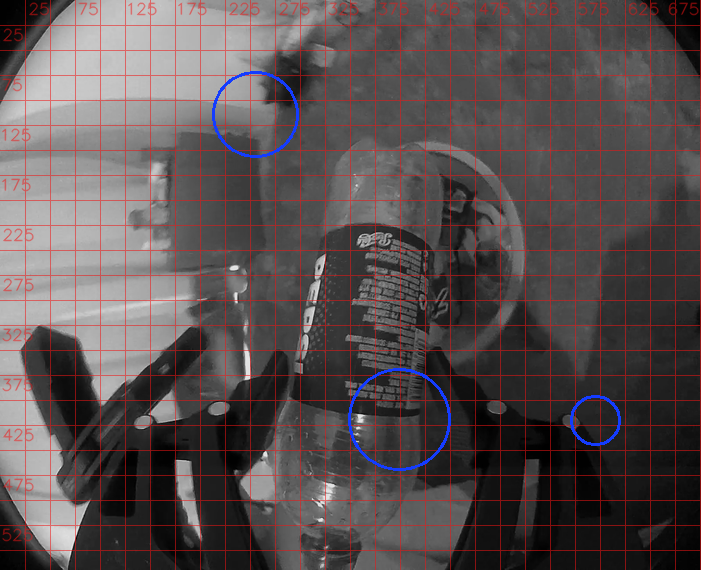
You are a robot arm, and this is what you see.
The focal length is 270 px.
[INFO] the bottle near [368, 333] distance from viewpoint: 10.0 centimeters.
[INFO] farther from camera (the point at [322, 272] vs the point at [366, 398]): The point at [322, 272].
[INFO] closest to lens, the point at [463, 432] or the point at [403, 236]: The point at [463, 432].
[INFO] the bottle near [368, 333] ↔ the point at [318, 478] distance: 6.2 centimeters.
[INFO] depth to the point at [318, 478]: 8.8 centimeters.
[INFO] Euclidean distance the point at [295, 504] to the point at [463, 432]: 7.6 centimeters.
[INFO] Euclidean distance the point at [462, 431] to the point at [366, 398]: 3.7 centimeters.
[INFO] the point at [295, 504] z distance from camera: 8.6 centimeters.
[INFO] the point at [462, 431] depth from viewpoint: 7.2 centimeters.
